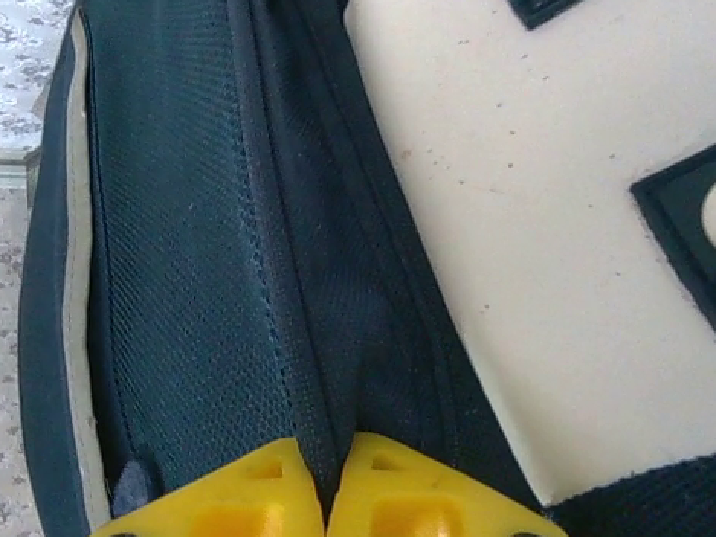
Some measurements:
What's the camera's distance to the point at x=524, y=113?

11.1 cm.

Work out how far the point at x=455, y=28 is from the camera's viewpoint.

11.9 cm.

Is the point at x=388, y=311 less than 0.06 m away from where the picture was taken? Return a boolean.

False

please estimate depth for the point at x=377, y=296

11.5 cm.

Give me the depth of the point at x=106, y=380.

15.7 cm.

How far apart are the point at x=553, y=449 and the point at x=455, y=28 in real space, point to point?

8.2 cm.

